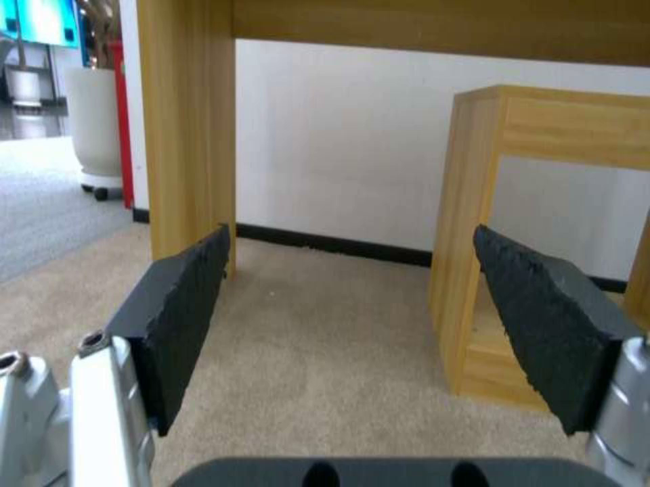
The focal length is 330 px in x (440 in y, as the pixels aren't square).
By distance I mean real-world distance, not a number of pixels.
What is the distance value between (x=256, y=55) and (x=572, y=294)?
4.733 ft

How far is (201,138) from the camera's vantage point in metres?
0.889

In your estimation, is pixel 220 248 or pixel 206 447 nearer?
pixel 220 248

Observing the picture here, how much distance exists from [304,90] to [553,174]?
1006 mm

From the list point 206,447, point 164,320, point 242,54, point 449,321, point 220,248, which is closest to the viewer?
point 164,320

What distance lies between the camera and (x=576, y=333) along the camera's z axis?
8.5 centimetres

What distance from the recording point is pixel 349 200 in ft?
4.742

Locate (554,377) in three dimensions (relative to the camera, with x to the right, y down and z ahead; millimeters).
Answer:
(64, 29, 92)

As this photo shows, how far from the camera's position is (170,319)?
8.9cm

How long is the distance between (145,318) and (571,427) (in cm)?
11.4

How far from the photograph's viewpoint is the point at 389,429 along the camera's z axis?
678 millimetres

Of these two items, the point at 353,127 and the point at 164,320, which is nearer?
the point at 164,320

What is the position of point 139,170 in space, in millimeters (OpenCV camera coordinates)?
(-850, -244, 1494)

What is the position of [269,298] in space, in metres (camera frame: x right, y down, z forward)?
(-0.188, 0.138, 1.086)

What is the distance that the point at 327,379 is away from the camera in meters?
0.794

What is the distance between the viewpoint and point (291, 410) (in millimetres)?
694

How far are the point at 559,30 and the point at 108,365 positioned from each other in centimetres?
117.3

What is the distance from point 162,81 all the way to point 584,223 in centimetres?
149.0

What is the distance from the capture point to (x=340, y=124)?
137.6 cm

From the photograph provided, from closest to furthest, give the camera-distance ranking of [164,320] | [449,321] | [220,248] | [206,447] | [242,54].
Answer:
[164,320] < [220,248] < [206,447] < [449,321] < [242,54]

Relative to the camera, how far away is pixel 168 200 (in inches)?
30.47

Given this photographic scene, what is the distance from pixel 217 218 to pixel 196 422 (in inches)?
20.44

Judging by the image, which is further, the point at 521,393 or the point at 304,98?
the point at 304,98
